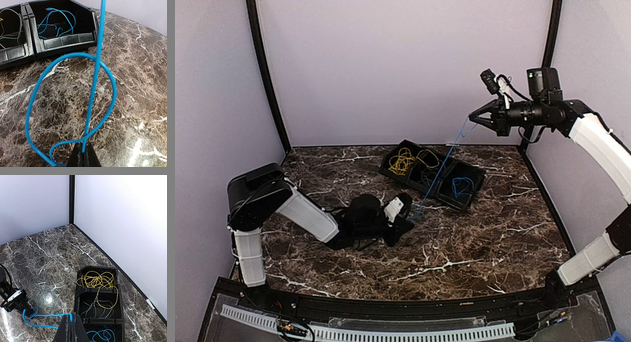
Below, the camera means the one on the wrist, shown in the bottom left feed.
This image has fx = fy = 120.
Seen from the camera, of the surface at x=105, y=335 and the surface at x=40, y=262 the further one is the surface at x=40, y=262.
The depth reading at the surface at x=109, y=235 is 65.2 centimeters.
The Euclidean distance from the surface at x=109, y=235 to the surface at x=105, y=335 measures 49.9 centimeters.
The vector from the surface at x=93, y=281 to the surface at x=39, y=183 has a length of 67.5 centimeters.
